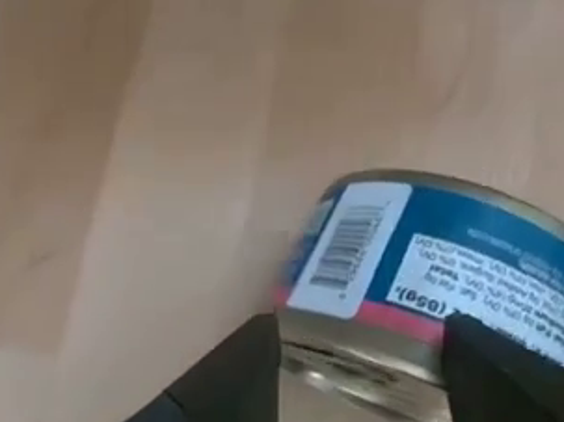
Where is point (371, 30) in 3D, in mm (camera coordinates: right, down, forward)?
(32, -63, 213)

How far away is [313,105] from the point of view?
20.4 cm

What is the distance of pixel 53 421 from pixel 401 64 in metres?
0.160

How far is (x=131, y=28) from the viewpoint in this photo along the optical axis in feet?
0.663

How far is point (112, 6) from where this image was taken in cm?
20.3

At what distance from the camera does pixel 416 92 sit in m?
0.209

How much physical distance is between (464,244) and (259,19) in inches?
4.97

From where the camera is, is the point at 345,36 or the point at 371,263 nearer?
the point at 371,263

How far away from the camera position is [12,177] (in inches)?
7.35

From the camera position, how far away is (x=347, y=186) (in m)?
0.135

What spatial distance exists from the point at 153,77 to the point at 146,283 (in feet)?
0.220

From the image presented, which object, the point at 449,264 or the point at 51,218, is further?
the point at 51,218

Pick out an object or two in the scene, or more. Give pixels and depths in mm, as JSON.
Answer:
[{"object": "on-edge tin", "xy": [453, 296], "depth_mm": 109}]

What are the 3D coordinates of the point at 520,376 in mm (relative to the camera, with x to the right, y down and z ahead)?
(33, 23, 80)

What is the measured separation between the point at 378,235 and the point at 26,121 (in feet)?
0.413

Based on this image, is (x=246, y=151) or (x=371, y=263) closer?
(x=371, y=263)

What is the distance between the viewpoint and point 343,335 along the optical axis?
0.364 ft

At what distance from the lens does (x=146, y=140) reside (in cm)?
19.4
